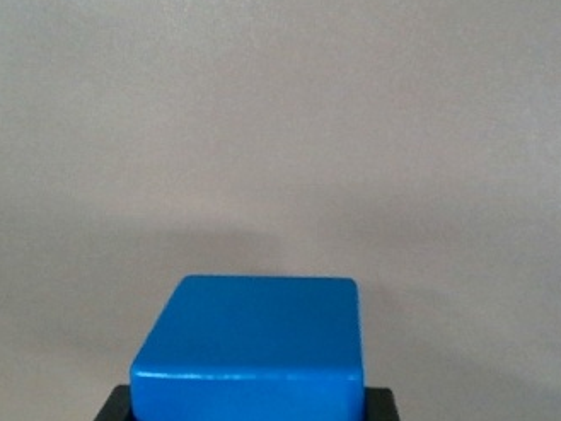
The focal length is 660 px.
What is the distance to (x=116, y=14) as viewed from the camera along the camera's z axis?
21.6 cm

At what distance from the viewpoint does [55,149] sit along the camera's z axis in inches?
8.90

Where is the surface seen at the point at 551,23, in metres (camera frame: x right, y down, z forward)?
(0.088, -0.061, 0.208)

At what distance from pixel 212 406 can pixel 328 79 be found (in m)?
0.117

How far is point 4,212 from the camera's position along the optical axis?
0.232m

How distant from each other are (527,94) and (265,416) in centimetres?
13.8

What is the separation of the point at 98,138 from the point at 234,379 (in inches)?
4.61

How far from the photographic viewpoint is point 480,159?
0.218 metres

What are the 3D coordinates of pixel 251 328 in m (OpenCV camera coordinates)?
(-0.007, 0.027, 0.154)

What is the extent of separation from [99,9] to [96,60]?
1.7 centimetres

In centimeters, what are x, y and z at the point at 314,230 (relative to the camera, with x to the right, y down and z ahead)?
(1.2, 0.7, 22.6)

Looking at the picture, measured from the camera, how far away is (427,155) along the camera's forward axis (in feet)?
0.719

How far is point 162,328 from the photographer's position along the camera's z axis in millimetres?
154

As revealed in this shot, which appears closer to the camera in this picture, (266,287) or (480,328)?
(266,287)

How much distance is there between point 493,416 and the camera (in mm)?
236

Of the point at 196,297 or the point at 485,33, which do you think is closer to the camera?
the point at 196,297

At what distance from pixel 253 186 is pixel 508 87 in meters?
0.091

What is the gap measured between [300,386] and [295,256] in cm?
9.3

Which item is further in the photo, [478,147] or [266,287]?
[478,147]

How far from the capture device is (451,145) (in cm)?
21.8

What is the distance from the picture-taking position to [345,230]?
226mm

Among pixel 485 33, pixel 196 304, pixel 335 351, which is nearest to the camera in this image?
pixel 335 351

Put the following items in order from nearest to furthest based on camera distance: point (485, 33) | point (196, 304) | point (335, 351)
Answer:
point (335, 351) < point (196, 304) < point (485, 33)
